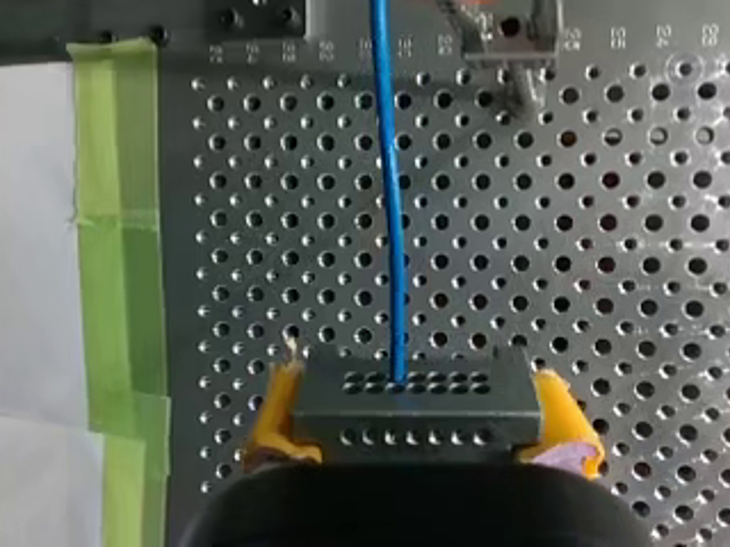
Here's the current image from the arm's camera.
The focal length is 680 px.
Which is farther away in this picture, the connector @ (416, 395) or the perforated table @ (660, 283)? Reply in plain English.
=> Of the pair the connector @ (416, 395) and the perforated table @ (660, 283), the one farther out is the perforated table.
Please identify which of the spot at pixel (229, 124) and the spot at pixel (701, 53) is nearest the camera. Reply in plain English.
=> Checking the spot at pixel (229, 124) against the spot at pixel (701, 53), the one with less depth is the spot at pixel (701, 53).
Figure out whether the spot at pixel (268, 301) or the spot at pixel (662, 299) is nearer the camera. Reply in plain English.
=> Of the spot at pixel (662, 299) and the spot at pixel (268, 301), the camera is closer to the spot at pixel (662, 299).
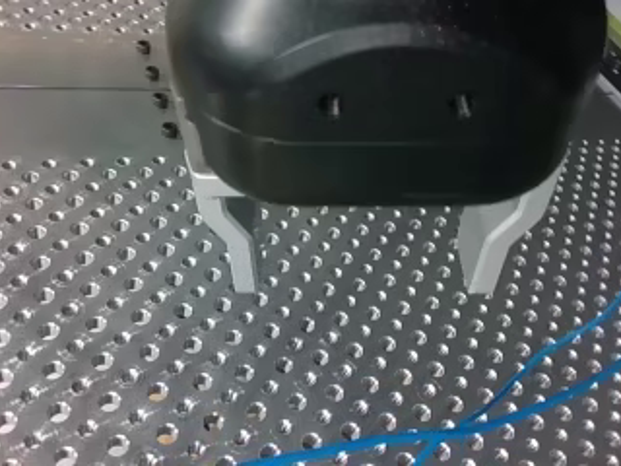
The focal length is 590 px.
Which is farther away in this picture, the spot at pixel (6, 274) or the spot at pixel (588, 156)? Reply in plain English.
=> Of the pair the spot at pixel (6, 274) and the spot at pixel (588, 156), the one farther out is the spot at pixel (588, 156).
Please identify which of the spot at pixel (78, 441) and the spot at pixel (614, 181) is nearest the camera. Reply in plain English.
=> Checking the spot at pixel (78, 441) against the spot at pixel (614, 181), the one with less depth is the spot at pixel (78, 441).
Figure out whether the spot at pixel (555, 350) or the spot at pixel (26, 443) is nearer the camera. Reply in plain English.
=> Of the spot at pixel (26, 443) and the spot at pixel (555, 350), the camera is closer to the spot at pixel (26, 443).
